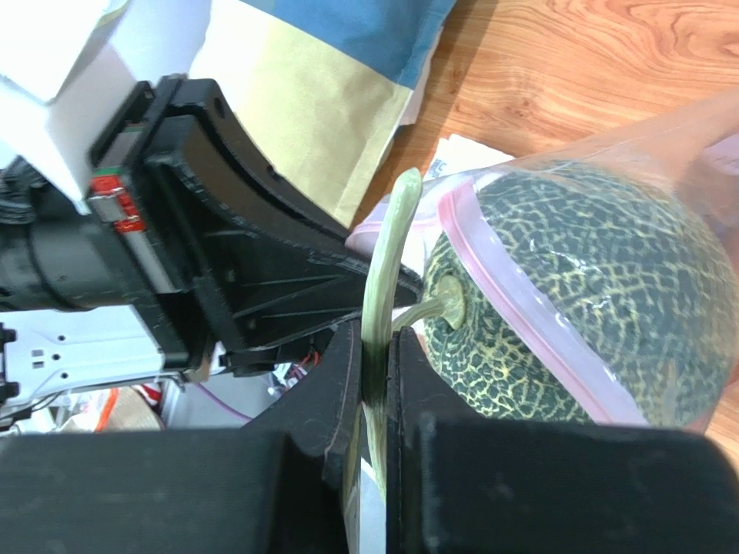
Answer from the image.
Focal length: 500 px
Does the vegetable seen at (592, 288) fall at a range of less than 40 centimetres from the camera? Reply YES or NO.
YES
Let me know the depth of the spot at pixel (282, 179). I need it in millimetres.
199 millimetres
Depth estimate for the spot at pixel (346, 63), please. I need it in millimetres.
472 millimetres
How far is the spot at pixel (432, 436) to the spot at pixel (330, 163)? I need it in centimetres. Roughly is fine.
50 centimetres
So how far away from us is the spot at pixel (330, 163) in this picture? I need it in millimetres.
515 millimetres
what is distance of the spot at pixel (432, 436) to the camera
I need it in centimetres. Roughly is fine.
3 centimetres
